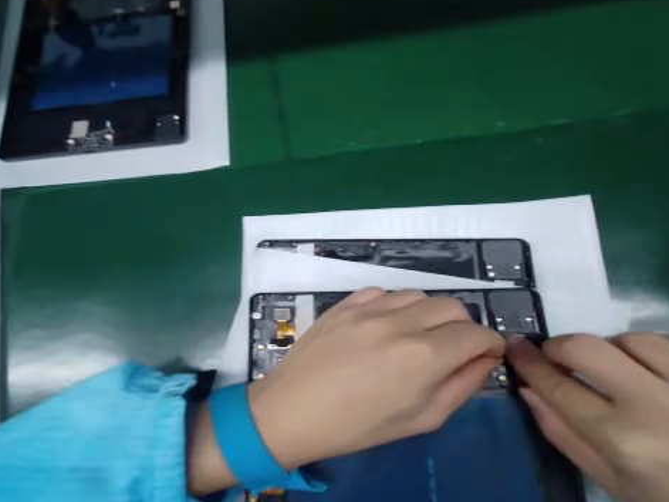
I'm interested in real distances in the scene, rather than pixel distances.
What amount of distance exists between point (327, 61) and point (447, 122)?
115 millimetres

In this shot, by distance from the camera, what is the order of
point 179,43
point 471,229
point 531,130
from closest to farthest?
point 471,229 → point 531,130 → point 179,43

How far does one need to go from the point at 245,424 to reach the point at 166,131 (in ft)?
0.874

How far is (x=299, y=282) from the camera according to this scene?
0.272 meters

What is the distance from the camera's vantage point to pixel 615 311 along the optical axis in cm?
26.3

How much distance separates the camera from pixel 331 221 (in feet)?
0.948

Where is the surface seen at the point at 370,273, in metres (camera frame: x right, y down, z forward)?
(0.020, 0.018, 0.275)

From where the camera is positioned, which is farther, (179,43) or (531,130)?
(179,43)

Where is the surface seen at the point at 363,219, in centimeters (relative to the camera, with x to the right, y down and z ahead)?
(1.7, -2.6, 28.8)

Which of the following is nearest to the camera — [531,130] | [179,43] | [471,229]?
[471,229]

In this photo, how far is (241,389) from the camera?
22.0 centimetres

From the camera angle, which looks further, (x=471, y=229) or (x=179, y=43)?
(x=179, y=43)

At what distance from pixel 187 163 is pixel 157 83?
0.346ft

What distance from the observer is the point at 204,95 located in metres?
0.337

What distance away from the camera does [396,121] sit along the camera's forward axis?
1.046 feet

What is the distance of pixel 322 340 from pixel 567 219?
166 millimetres

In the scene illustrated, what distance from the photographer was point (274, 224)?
28.9 cm

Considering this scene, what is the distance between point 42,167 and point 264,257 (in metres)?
0.204

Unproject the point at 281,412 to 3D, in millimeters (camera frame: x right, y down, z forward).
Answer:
(-24, 94, 201)

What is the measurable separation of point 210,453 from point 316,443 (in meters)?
0.048

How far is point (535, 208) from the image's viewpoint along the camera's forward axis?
27.7 cm

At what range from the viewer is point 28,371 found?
27.3 cm
